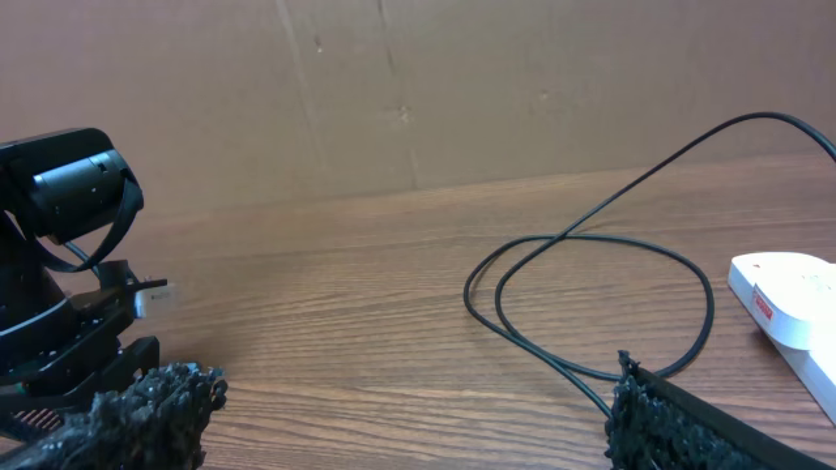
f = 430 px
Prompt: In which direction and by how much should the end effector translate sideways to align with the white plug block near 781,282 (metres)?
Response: 0.245 right

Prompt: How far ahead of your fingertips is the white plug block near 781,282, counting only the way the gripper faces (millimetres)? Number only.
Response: 172

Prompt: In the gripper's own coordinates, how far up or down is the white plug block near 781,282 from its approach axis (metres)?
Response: 0.076 down

